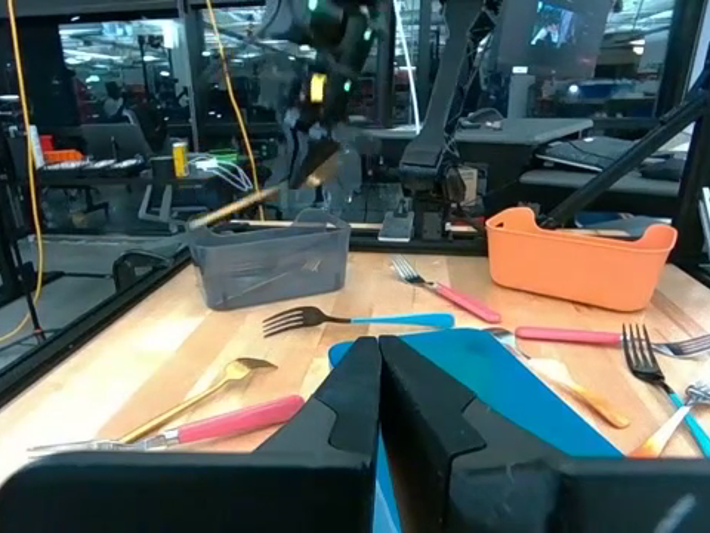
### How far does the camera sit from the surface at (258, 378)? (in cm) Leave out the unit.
42.8

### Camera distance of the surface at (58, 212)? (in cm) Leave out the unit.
350.8

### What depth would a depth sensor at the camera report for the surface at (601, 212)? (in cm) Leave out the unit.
95.4

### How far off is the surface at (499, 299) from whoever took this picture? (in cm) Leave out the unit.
59.0

